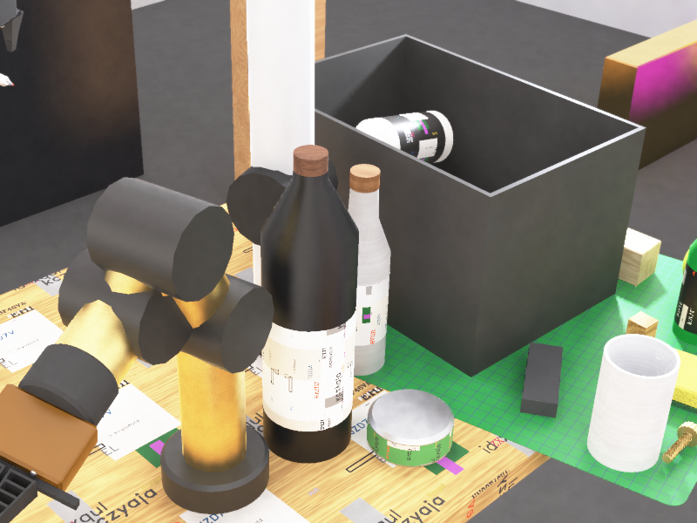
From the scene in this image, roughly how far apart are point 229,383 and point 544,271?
1.359 feet

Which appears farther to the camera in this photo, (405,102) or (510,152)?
(405,102)

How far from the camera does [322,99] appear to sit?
1.398m

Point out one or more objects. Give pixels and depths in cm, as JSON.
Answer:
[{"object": "mug", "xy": [632, 402], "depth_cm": 102.4}, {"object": "block", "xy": [639, 257], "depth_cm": 133.5}]

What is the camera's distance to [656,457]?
3.520 feet

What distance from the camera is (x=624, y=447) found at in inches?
41.44

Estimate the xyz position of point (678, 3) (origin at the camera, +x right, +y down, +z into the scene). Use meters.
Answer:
(1.428, -1.115, 4.771)

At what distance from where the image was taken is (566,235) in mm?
1204

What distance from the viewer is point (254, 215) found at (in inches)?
44.51

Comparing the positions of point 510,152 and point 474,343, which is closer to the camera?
point 474,343

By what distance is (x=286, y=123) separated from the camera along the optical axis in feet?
3.557

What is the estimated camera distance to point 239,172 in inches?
130.39

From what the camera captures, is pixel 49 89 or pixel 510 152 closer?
pixel 510 152

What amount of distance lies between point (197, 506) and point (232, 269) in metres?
0.424

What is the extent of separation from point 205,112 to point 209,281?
3.308m

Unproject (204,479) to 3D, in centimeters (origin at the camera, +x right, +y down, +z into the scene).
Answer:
(-13.0, 19.6, 99.1)

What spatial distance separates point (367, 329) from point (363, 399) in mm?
74

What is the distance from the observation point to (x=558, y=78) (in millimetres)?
4474
